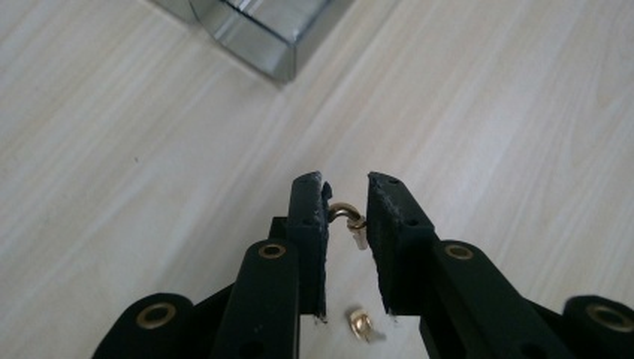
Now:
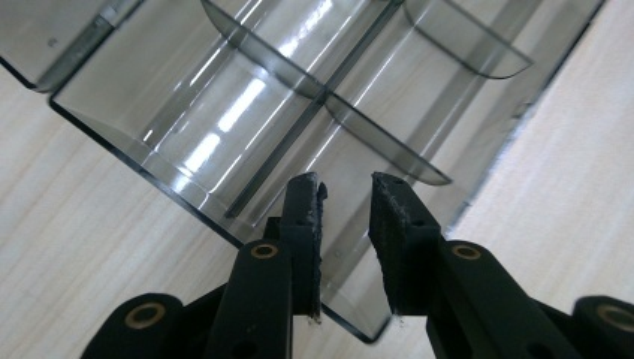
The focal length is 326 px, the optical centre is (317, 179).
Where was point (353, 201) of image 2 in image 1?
[295, 22]
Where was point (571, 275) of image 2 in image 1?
[471, 76]
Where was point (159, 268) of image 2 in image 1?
[142, 70]
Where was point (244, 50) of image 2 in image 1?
out of view
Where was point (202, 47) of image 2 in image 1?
out of view
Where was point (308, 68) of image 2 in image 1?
out of view
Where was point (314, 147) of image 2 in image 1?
out of view
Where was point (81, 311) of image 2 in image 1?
[80, 102]
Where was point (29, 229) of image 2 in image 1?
[38, 43]
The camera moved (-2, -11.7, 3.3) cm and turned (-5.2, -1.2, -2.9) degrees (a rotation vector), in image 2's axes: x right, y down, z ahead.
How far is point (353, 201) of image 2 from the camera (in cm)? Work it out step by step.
In image 1: (295, 22)
Lens distortion: small
Corrected for the turn = (295, 22) rotated by (5.2, 1.2, 2.9) degrees = (310, -17)
Shift in y = -17 - 201 = -218 px
Pixels from centre = -17 - 179 = -196 px
Depth = (focal length * move down - pixels from centre * move ahead) / shift = (326 * (-11.7) - (-196) * 3.3) / (-218) = (-3814.2 - (-646.8)) / (-218) = -3167.4 / (-218) = 14.5 cm
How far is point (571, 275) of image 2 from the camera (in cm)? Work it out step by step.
In image 1: (471, 76)
Lens distortion: small
Corrected for the turn = (471, 76) rotated by (5.2, 1.2, 2.9) degrees = (491, 50)
Shift in y = 50 - 275 = -225 px
Pixels from centre = 50 - 179 = -129 px
Depth = (focal length * move down - pixels from centre * move ahead) / shift = (326 * (-11.7) - (-129) * 3.3) / (-225) = (-3814.2 - (-425.7)) / (-225) = -3388.5 / (-225) = 15.1 cm
